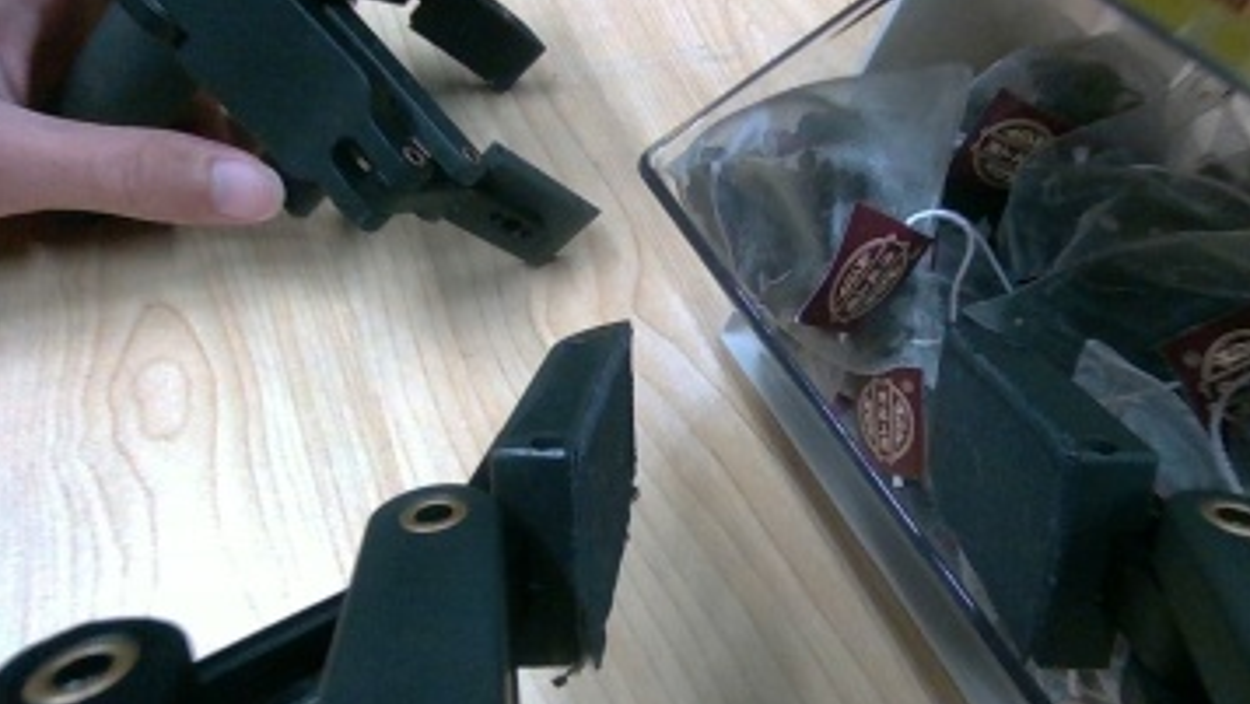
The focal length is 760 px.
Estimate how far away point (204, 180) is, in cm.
18.3
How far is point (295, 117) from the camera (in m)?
0.161
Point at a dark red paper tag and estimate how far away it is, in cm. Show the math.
Pixel: (884, 246)
Endpoints: (838, 326), (894, 221)
Apparent size = √((894 - 838)² + (326 - 221)²) = 119 px
Real size ≈ 2.2 cm
Depth = focal length × real size / apparent size = 760 × 2.2 / 119 = 14.1 cm
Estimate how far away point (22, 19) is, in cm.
17.9
